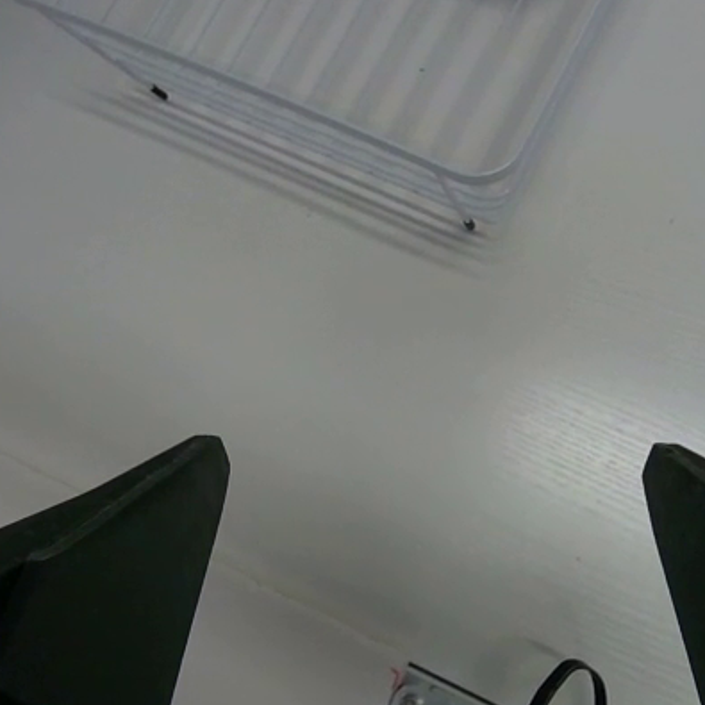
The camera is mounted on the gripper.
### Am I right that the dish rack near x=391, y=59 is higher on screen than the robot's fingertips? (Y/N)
Y.

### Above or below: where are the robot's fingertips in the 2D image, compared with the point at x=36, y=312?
Below.

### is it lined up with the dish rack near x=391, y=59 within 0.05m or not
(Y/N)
N.

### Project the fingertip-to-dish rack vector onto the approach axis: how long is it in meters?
0.360

